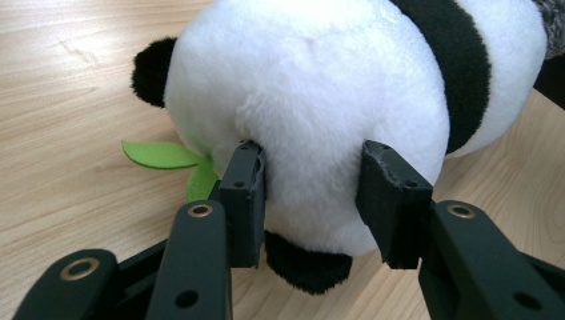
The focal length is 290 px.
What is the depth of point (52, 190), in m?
0.142
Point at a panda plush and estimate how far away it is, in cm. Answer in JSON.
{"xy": [308, 76], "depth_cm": 9.2}
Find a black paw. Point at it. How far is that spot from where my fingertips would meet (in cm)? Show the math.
Where the fingertips would meet: pixel (308, 165), depth ~ 11.2 cm
Black paw: pixel (312, 270), depth ~ 11.6 cm
Forward = object depth - fingertip depth = 11.6 - 11.2 = 0.4 cm
Right of the fingertips ~ 0.2 cm
Down from the fingertips ~ 4.2 cm
Straight-line distance = sqrt(forward**2 + right**2 + down**2) = sqrt(0.4**2 + 0.2**2 + 4.2**2) = 4.2 cm
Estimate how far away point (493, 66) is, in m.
0.137
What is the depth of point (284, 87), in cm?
9.3
